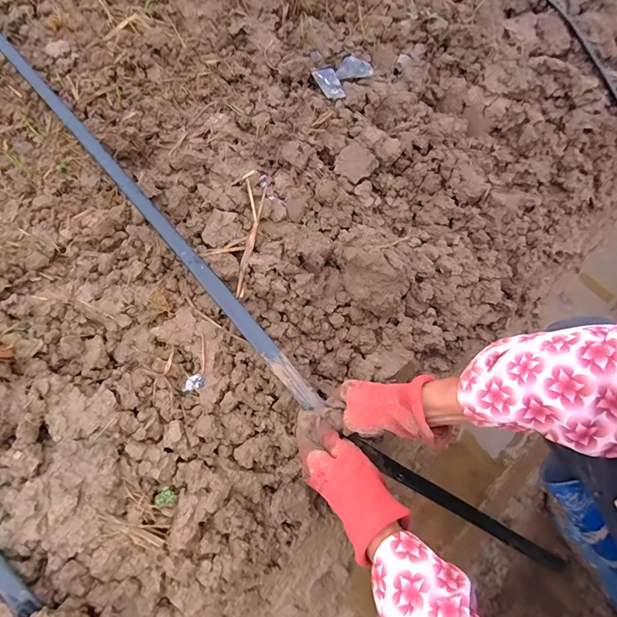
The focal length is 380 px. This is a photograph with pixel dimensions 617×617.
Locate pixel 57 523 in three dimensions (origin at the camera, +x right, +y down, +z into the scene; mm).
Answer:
(-286, 245, 432)

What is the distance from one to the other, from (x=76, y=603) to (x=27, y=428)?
0.207 meters

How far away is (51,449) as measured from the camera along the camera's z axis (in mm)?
479

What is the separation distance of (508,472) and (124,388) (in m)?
0.619

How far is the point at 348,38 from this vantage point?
2.650 feet

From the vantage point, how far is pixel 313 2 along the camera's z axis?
857mm

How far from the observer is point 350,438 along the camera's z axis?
1.385ft

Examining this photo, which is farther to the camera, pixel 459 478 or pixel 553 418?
pixel 459 478

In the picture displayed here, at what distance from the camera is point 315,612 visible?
0.572 m

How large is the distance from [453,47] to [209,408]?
769 mm

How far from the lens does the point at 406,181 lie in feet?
2.112

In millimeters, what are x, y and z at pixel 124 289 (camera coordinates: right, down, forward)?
(-269, -27, 554)

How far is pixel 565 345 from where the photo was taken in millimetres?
322

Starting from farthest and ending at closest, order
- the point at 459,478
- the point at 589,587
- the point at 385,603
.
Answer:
the point at 459,478 > the point at 589,587 > the point at 385,603

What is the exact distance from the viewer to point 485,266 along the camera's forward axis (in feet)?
2.048

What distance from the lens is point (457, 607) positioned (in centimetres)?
28.8

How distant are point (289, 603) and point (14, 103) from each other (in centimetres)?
97.6

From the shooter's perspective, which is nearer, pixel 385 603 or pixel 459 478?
pixel 385 603

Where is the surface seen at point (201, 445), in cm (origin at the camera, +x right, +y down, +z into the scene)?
(-13.7, 17.5, 48.7)

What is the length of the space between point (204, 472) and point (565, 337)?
1.393 feet

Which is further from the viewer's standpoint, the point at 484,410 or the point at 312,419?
the point at 312,419

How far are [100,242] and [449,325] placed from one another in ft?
1.788

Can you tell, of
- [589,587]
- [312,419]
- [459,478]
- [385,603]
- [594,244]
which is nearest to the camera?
[385,603]
